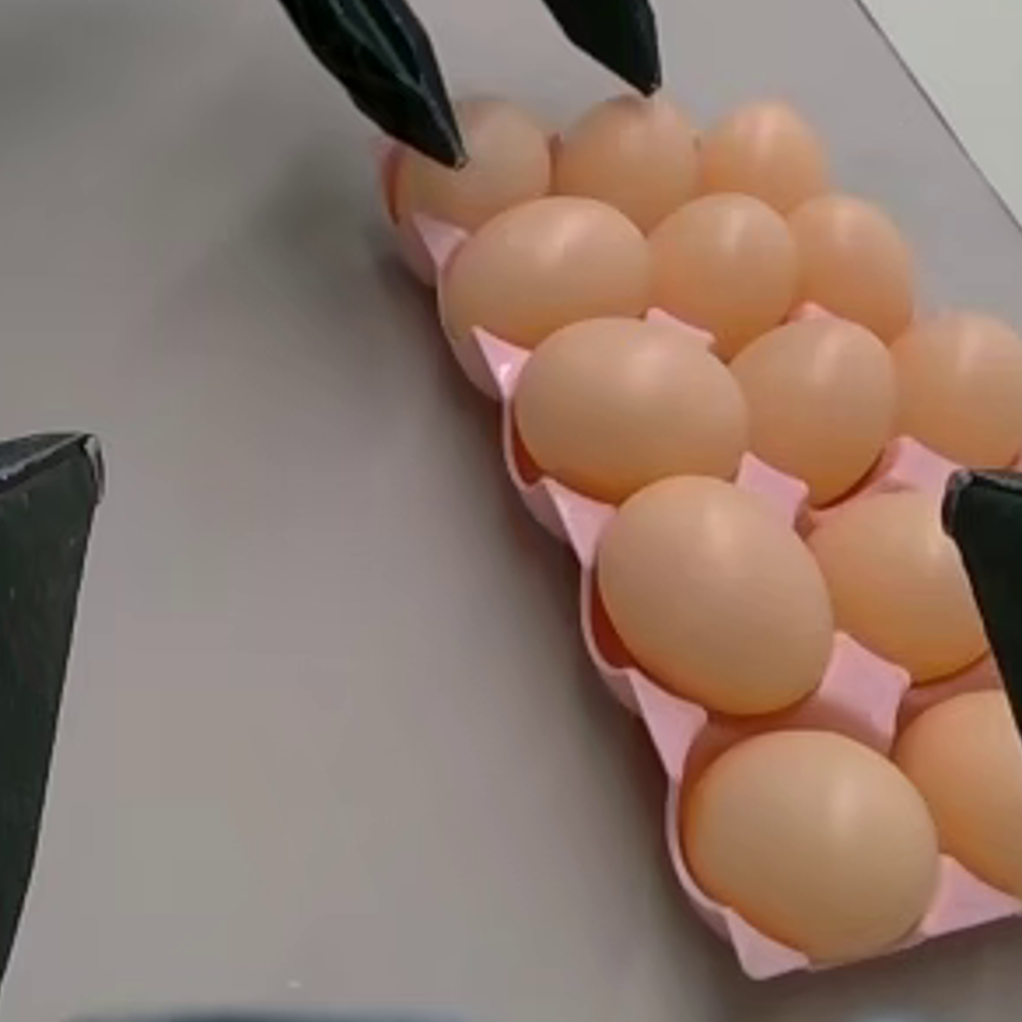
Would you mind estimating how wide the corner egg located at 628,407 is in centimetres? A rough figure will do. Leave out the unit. 5
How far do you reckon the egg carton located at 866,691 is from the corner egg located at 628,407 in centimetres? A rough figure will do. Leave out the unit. 7
